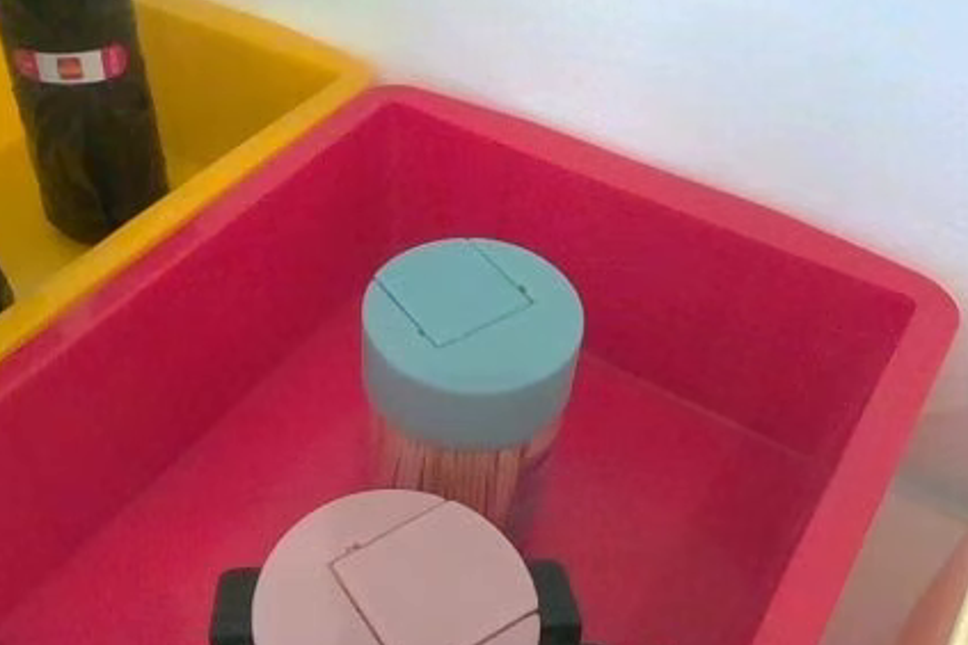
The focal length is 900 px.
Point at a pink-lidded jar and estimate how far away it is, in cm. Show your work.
Position in the image: (397, 620)
Edge pixels: (252, 622), (538, 622)
Size in the image = 538 - 252 = 286 px
True size ≈ 4.7 cm
Distance from the camera = focal length × true size / size in the image = 900 × 4.7 / 286 = 14.8 cm
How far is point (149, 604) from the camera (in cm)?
24.6
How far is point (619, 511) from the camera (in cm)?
26.0
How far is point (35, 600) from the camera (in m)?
0.25
